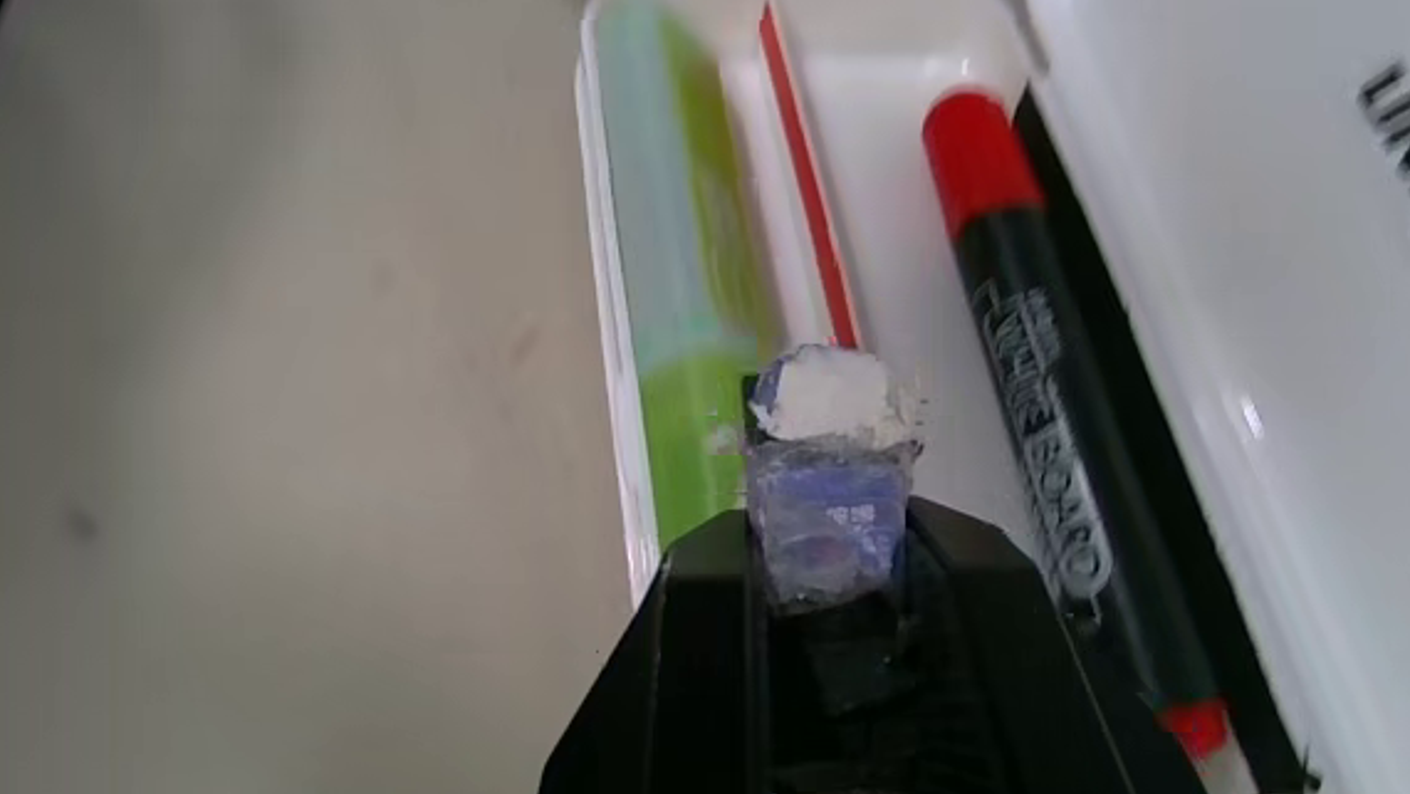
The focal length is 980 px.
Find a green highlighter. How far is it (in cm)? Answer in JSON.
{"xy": [698, 300], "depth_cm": 16.4}
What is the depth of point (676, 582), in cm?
7.8
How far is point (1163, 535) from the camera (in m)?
0.152
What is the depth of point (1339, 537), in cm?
15.7
